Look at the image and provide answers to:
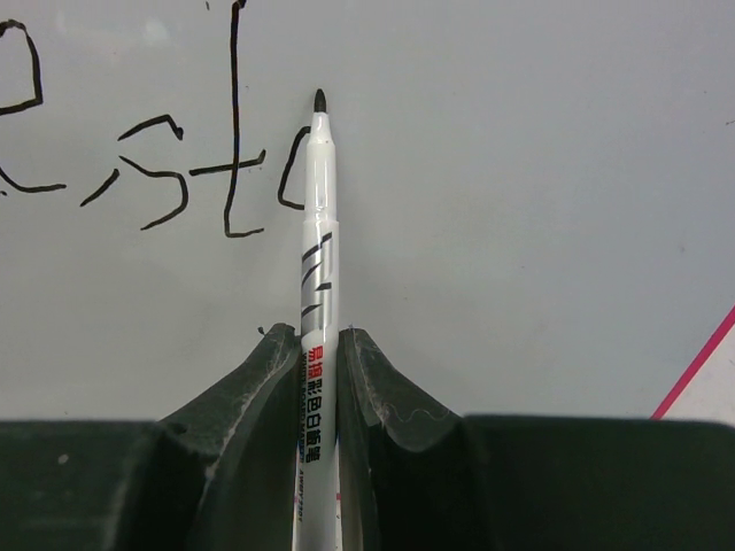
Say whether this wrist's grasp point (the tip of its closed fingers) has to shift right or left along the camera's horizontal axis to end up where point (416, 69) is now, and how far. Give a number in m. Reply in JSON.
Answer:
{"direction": "right", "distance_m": 0.028}

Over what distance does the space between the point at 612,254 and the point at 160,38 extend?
0.166 meters

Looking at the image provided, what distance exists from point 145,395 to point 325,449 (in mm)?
111

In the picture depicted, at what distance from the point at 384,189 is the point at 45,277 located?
11.4 centimetres

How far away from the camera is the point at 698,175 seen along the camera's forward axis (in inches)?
6.86

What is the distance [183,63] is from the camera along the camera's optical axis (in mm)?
123

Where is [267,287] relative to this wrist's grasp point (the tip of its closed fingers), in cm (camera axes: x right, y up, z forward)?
(-2.0, 1.4, 2.5)

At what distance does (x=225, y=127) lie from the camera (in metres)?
0.136

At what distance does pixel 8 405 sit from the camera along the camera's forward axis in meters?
0.187

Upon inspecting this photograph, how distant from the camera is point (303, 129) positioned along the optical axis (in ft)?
0.459

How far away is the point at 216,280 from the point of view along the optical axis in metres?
0.167

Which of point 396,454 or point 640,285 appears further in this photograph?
point 640,285

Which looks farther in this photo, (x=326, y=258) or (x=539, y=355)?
(x=539, y=355)

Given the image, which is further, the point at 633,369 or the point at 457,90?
the point at 633,369

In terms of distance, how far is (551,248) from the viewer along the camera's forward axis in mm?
184

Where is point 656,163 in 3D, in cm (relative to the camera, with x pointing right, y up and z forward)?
(9.3, 3.6, 16.8)

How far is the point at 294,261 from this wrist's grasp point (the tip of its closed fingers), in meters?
0.032

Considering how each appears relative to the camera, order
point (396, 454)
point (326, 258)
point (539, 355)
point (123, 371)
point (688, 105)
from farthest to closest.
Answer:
point (539, 355) > point (123, 371) > point (688, 105) > point (326, 258) > point (396, 454)

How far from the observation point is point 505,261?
7.24 inches

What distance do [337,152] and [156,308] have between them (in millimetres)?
84

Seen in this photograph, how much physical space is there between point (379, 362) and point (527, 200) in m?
0.090

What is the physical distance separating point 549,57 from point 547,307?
0.098m

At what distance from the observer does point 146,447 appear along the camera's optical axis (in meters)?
0.030

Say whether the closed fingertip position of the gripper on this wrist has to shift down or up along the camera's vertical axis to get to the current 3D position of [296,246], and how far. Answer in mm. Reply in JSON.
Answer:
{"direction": "up", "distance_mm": 28}

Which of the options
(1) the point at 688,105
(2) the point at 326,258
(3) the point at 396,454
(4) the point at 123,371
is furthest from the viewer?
(4) the point at 123,371

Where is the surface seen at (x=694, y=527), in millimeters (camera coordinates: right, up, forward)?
(19, -14, 30)

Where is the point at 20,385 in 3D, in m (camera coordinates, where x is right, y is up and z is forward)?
(-0.134, -0.042, 0.181)
